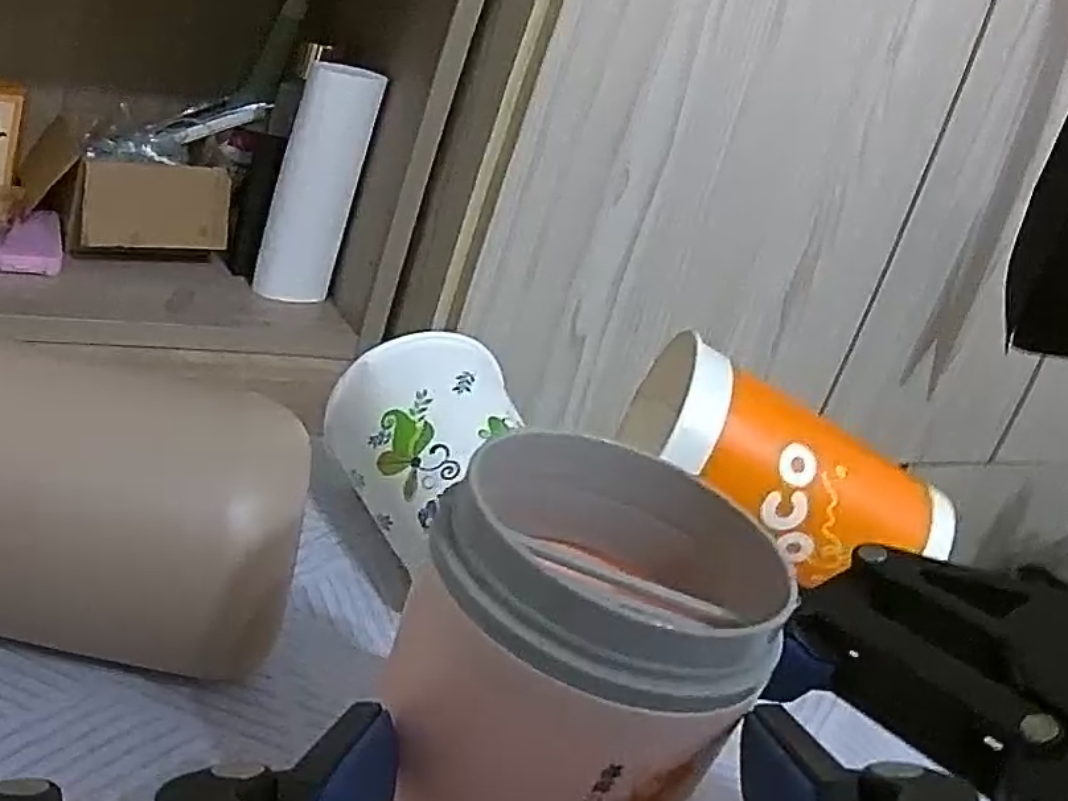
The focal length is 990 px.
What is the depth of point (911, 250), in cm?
81.6
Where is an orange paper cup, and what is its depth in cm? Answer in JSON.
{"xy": [791, 469], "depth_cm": 36.9}
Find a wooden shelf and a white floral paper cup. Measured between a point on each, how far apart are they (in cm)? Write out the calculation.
Wooden shelf: pixel (83, 76), depth ~ 71.7 cm
White floral paper cup: pixel (414, 446), depth ~ 30.2 cm
Difference across the image ~ 49.7 cm
Depth difference = 71.7 - 30.2 = 41.5 cm
Straight-line distance = sqrt(difference across the image**2 + depth difference**2) = sqrt(49.7**2 + 41.5**2) = 64.7 cm
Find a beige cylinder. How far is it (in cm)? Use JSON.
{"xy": [83, 504], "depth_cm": 20.9}
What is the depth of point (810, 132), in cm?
69.2
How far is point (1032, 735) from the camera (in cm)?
15.6
